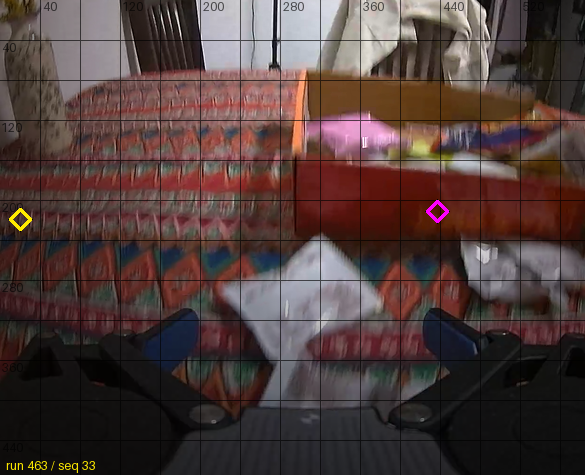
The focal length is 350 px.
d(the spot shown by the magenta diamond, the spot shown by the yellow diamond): 378 millimetres.
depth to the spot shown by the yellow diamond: 275 millimetres.
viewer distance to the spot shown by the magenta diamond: 235 millimetres.
